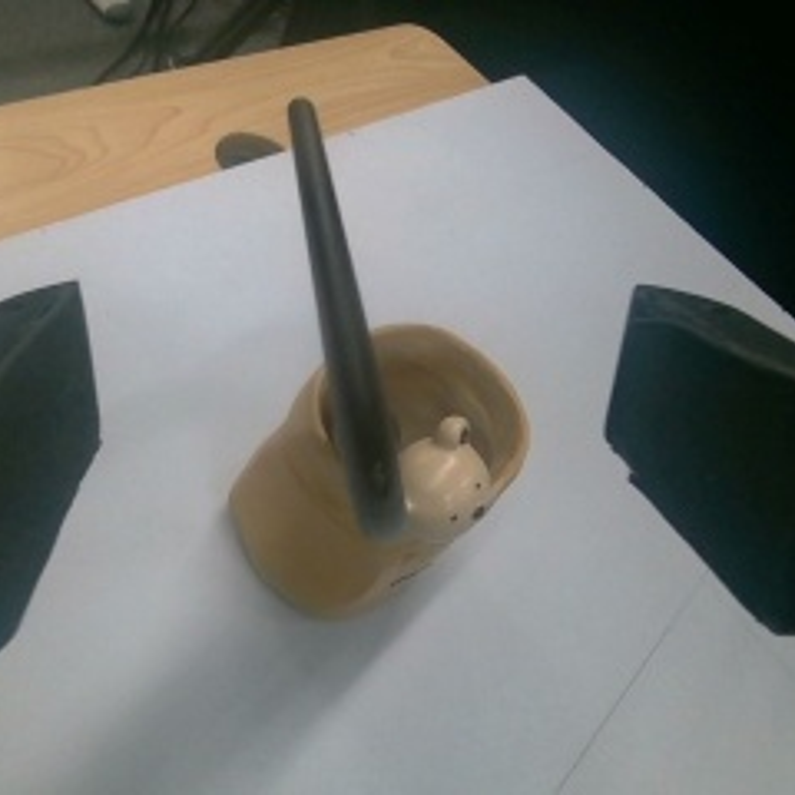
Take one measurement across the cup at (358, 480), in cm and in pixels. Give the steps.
Physical span: about 10.8 cm
Edges: (255, 573), (492, 361)
Apparent span = sqrt((492 - 255)^2 + (573 - 361)^2) = 318 px
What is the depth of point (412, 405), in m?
0.25
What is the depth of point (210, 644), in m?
0.24
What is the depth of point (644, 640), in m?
0.30
